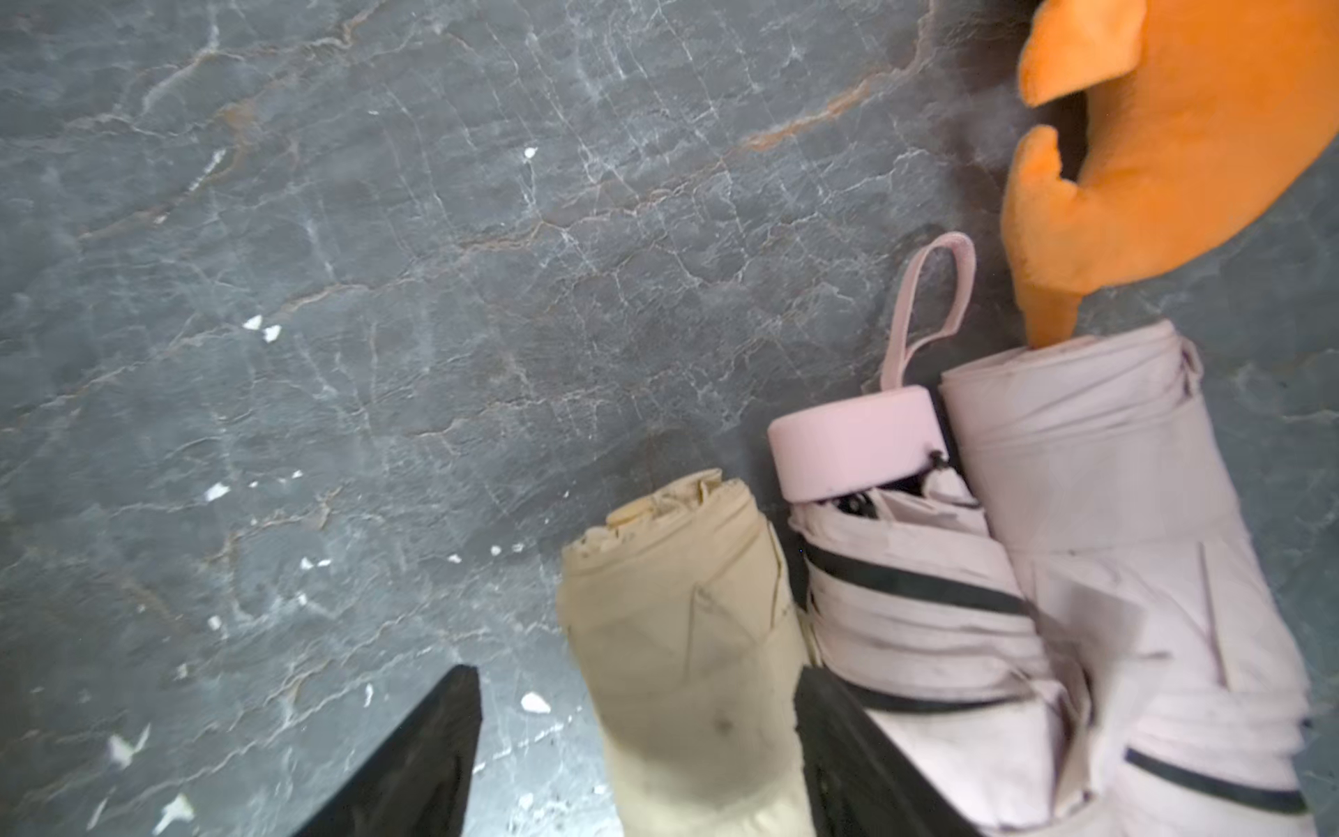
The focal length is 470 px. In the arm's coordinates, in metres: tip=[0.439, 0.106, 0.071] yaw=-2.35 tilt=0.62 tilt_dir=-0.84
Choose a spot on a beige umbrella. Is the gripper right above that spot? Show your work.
Beige umbrella: at (687, 653)
Where the gripper would land: (666, 672)
Gap right in the image ≈ 0.005 m
Gap up in the image ≈ 0.004 m
Image right, in the arm's axes = (cos(yaw), sin(yaw)) = (cos(-2.35), sin(-2.35)) = (-0.703, -0.711)
Image up, in the arm's axes = (-sin(yaw), cos(yaw)) = (0.711, -0.703)
Move = gap right · image right + gap up · image up = 0.005 · (-0.703, -0.711) + 0.004 · (0.711, -0.703) = (-0.001, -0.006) m
New position = tip + move = (0.439, 0.106) + (-0.001, -0.006) = (0.438, 0.100) m
Distance to move = √((-0.001)² + (-0.006)²) = 0.006 m
Lined up (within 0.02 m)? 0.006 < 0.02, so yes
